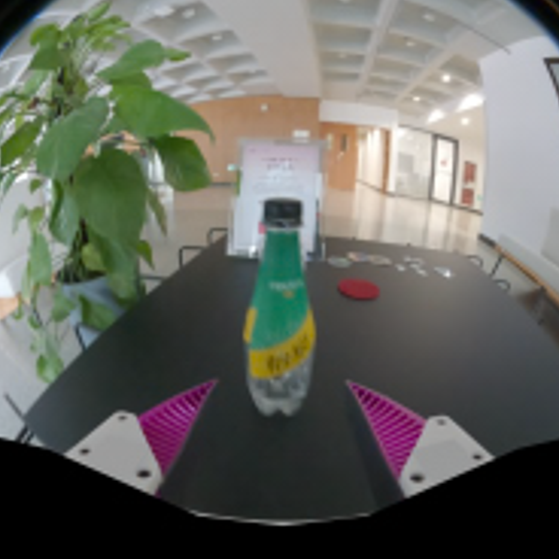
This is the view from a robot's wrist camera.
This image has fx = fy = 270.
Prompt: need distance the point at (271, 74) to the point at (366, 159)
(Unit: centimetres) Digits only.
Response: 356.6

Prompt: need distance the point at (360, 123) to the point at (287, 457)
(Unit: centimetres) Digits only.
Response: 797.4

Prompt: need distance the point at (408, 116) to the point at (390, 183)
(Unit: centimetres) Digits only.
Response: 218.7

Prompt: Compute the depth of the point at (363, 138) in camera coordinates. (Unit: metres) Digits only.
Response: 6.478

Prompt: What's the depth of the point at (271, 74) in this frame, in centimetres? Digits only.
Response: 445.5

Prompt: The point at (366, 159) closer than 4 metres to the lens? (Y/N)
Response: N

